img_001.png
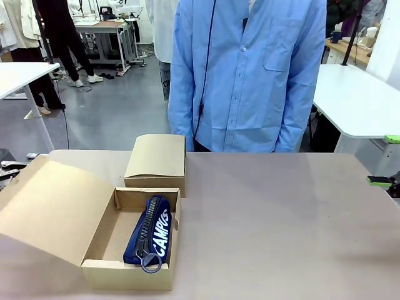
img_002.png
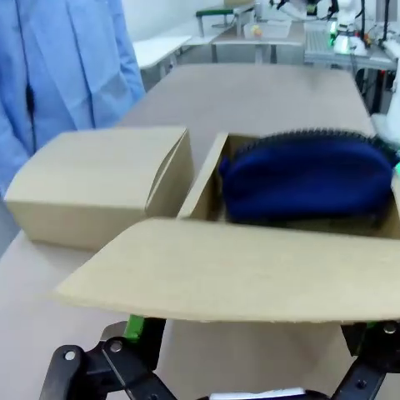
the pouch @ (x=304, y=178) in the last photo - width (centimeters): 10.6
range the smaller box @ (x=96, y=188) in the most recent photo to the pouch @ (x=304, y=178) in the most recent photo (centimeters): 24.9
